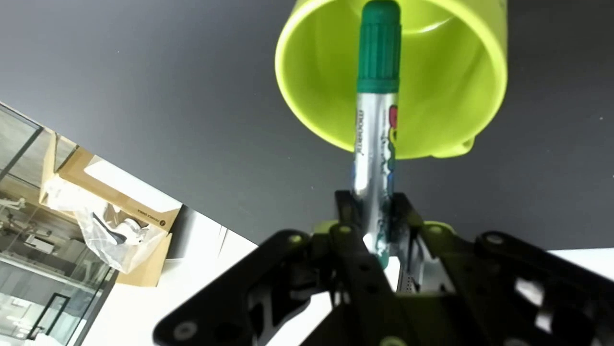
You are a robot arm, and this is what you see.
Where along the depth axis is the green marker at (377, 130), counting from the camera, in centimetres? about 14.8 centimetres
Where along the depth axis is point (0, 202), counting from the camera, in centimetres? about 396.6 centimetres
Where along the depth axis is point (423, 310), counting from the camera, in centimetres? about 9.1 centimetres
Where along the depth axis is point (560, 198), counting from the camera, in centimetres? about 32.0 centimetres
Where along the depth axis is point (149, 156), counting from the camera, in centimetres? about 48.2 centimetres
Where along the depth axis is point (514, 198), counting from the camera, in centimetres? about 33.8 centimetres
